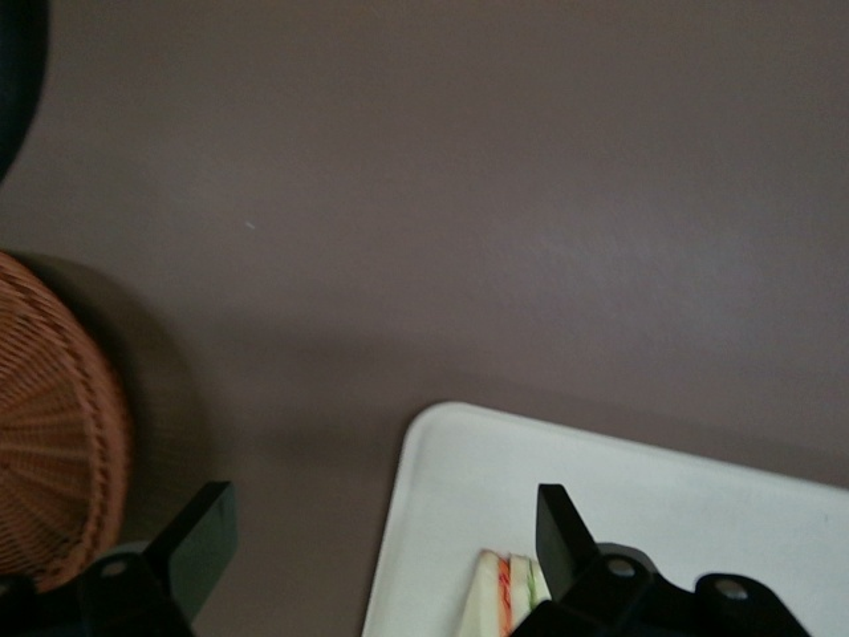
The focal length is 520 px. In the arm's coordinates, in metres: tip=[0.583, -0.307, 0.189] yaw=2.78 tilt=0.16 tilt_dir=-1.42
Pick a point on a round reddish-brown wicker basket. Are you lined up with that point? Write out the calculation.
Round reddish-brown wicker basket: pixel (63, 408)
Where the gripper would land: (430, 393)
Gap right in the image ≈ -0.253 m
Gap up in the image ≈ -0.008 m
Image right, in the arm's axes = (cos(yaw), sin(yaw)) = (cos(2.78), sin(2.78)) = (-0.935, 0.354)
Image up, in the arm's axes = (-sin(yaw), cos(yaw)) = (-0.354, -0.935)
Move = gap right × image right + gap up × image up = -0.253 × (-0.935, 0.354) + (-0.008) × (-0.354, -0.935) = (0.239, -0.082) m
Target = tip + move = (0.583, -0.307) + (0.239, -0.082) = (0.822, -0.389) m
Length of the move = √(0.239² + (-0.082)²) = 0.253 m
Lined up (within 0.02 m)? 0.253 ≥ 0.02, so no
